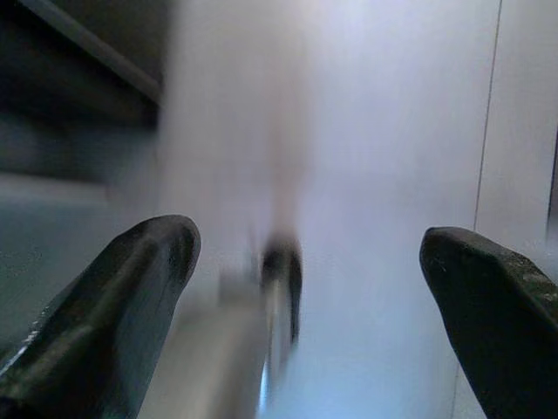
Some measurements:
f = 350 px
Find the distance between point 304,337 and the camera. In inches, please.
24.6 in
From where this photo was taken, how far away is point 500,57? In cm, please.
59.8 cm
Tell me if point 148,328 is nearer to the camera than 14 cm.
yes
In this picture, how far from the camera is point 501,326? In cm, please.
6.9 cm
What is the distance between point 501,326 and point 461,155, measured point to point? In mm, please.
604 mm
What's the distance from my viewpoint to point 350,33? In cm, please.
63.4 cm
